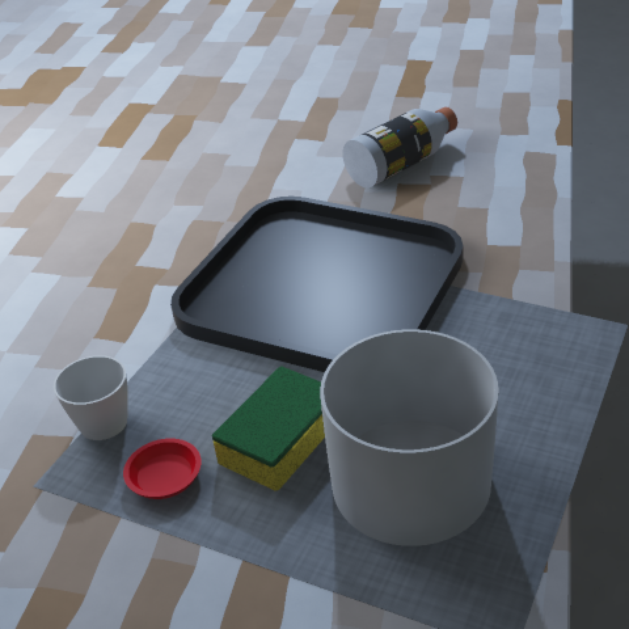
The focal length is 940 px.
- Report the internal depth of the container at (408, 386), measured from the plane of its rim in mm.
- 95 millimeters
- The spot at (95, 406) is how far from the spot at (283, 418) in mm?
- 150 millimeters
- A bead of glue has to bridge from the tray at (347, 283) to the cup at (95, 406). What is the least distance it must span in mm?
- 98 millimeters
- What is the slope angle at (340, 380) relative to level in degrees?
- 90°
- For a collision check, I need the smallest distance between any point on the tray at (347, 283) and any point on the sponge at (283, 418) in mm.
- 37 millimeters
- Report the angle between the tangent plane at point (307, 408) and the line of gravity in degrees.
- 90°
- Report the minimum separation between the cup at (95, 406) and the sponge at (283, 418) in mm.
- 87 millimeters
